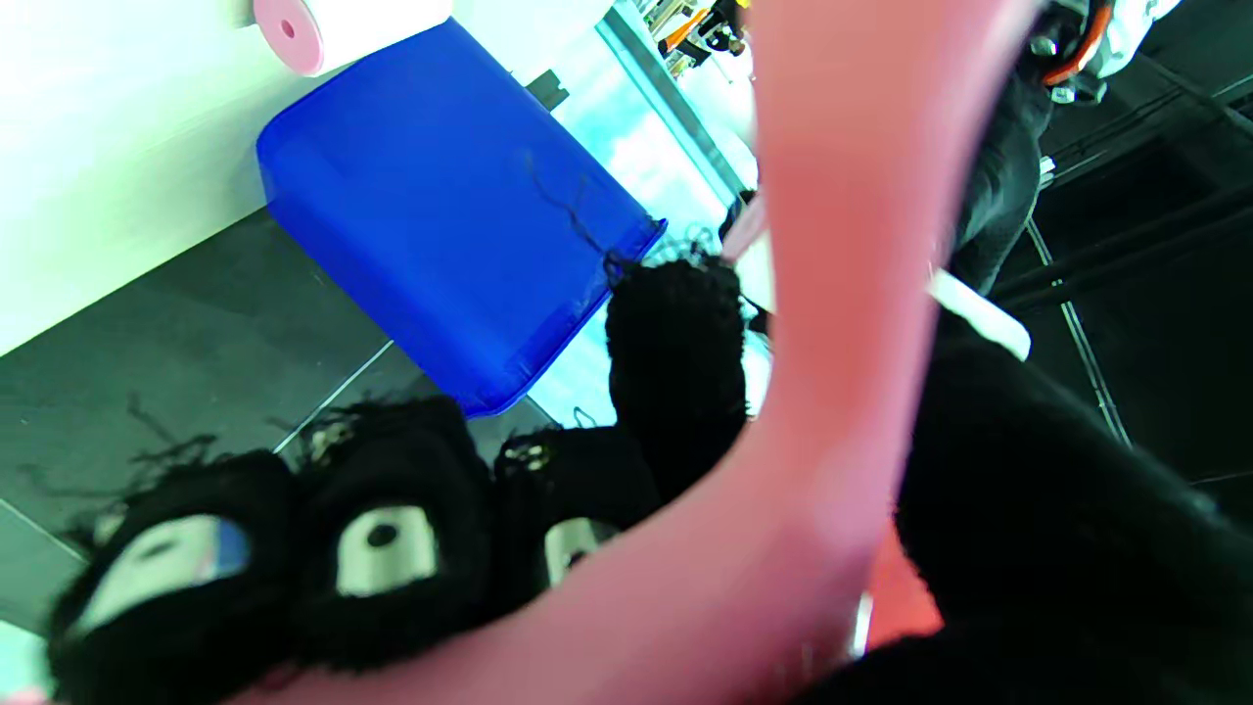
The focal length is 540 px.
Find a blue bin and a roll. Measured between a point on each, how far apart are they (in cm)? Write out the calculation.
Blue bin: at (419, 160), depth: about 38.8 cm
Roll: at (324, 32), depth: about 24.9 cm
Offset across the image: about 0.9 cm
Depth offset = 38.8 - 24.9 = 13.9 cm
Total distance = sqrt(offset across the image^2 + depth offset^2) = sqrt(0.9^2 + 13.9^2) = 13.9 cm
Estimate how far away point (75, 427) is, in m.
0.38
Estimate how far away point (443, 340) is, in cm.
39.7
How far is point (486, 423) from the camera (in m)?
0.55
